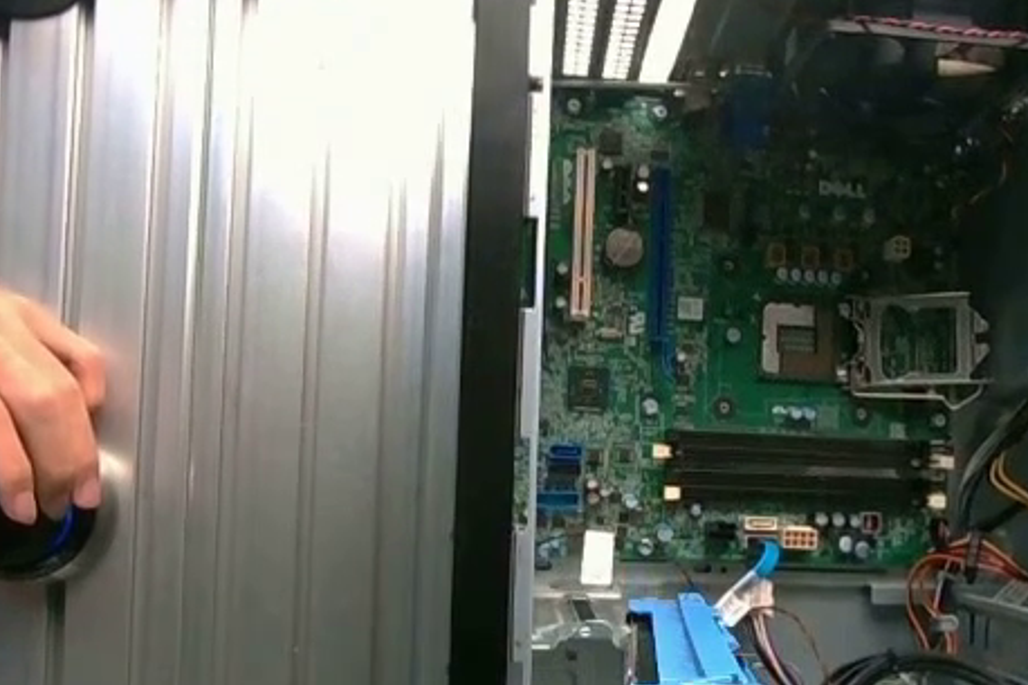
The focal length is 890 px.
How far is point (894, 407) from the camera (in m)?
0.475
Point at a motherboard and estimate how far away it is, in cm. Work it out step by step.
Position in the image: (766, 333)
Opposite edges: (754, 542), (768, 131)
Span in pixels = sqrt((768 - 754)**2 + (542 - 131)**2) = 411 px
Actual span ~ 21.7 cm
Distance = focal length * actual span / span in pixels = 890 * 21.7 / 411 = 47.0 cm
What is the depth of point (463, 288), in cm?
29.6
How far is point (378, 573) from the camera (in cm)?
45.9
